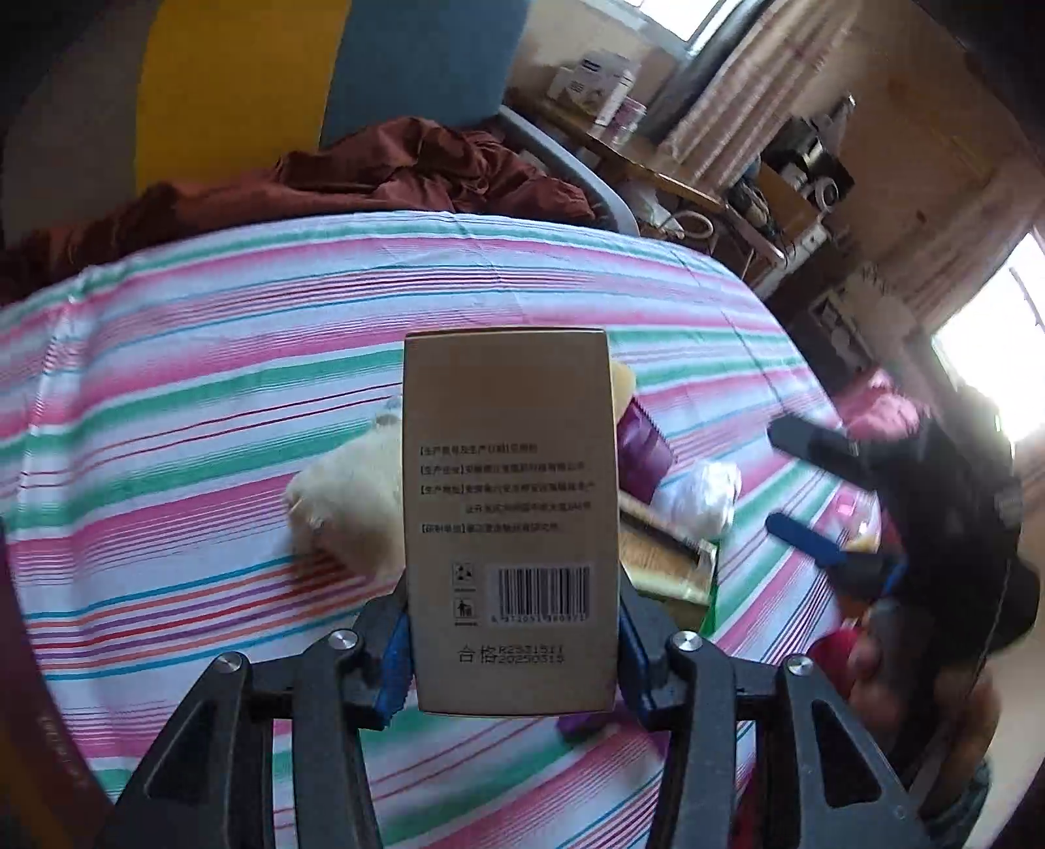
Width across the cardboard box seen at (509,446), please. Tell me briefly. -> roughly 0.049 meters
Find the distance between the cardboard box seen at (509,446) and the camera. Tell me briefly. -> About 0.091 meters from the camera.
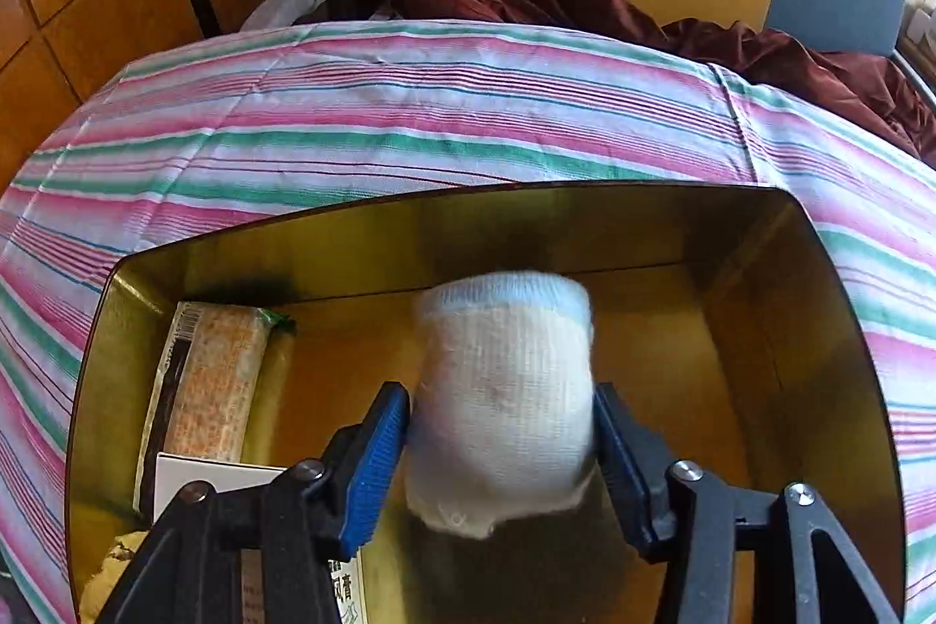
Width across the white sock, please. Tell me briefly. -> roughly 0.046 meters
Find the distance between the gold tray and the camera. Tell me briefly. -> About 0.148 meters from the camera.
